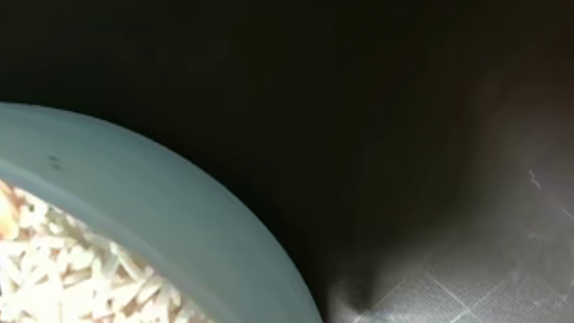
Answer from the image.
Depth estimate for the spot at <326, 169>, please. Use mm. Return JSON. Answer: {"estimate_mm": 97}
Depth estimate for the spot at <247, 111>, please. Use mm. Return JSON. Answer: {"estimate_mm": 96}
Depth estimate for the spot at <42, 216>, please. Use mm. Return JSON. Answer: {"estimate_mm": 99}
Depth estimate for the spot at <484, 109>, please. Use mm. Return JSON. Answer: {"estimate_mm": 91}
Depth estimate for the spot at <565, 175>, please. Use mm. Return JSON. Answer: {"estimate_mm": 93}
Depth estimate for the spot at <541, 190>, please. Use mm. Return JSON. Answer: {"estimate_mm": 94}
